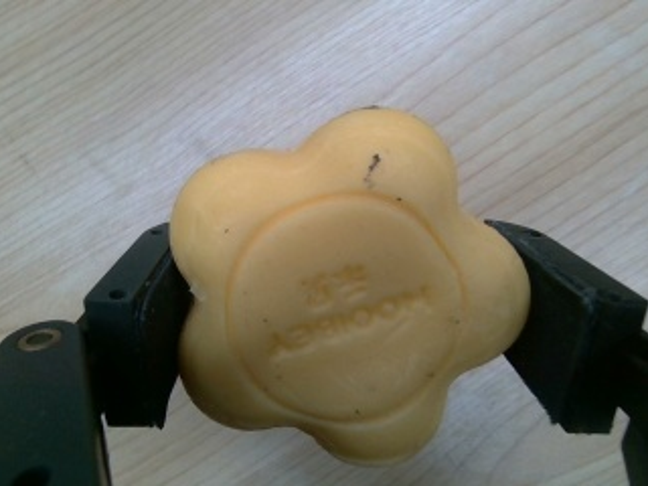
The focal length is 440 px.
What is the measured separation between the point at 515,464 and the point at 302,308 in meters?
0.12

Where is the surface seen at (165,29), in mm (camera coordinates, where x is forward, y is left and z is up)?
(131, 49, 65)

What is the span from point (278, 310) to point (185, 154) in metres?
0.09

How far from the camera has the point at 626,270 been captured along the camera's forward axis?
5.65 inches

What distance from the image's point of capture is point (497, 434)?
0.15 metres

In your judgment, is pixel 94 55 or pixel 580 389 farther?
pixel 94 55

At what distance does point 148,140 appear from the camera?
0.440ft

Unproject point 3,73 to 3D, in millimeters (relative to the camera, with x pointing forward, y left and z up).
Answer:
(131, 101, 53)

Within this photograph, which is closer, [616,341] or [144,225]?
[616,341]

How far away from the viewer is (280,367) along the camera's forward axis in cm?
6.5

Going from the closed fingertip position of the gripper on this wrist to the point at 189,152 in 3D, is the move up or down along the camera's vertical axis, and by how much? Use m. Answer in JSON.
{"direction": "up", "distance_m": 0.036}

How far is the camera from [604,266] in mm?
143

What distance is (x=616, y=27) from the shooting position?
0.14 m

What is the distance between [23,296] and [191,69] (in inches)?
3.60

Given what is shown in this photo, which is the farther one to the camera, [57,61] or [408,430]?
[57,61]

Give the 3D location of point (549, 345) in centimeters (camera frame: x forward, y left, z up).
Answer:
(7.4, -3.7, -1.7)

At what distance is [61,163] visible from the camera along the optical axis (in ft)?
0.44

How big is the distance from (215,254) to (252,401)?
0.94 inches

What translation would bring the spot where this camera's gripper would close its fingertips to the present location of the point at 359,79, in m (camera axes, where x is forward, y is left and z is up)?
(0.021, -0.009, 0.057)

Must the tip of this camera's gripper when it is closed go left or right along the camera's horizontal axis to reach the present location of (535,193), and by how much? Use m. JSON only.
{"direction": "right", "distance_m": 0.063}

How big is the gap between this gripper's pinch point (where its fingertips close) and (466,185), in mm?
55

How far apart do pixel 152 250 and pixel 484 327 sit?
0.188 ft

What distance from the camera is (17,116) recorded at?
5.20 inches

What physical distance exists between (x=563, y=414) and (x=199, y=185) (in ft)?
0.22

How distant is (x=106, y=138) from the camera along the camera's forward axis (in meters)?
0.13
